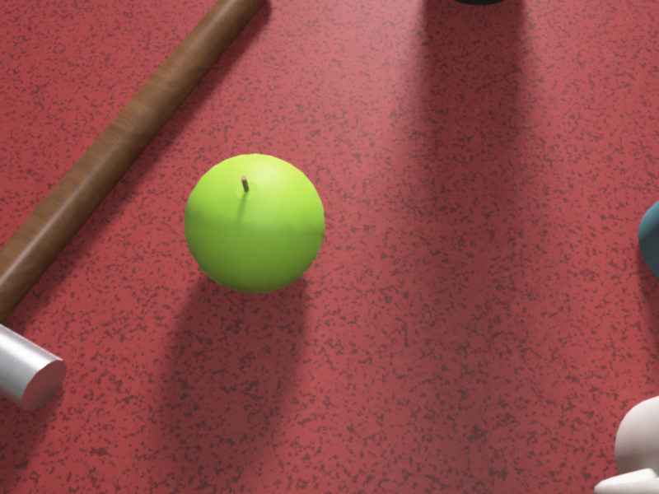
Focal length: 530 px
(1) depth check: the surface at (105, 2) beyond the surface at (89, 182)?
Solution: yes
(2) Taking the surface at (268, 238) as the reference, how far behind it is the surface at (68, 48) in depth, in millimeters?
Solution: 133 millimeters
(3) The surface at (111, 158) — depth, in millimeters?
Solution: 304 millimeters
(4) In this picture, how far from the camera is the surface at (258, 5), in millimeters?
Solution: 373 millimeters
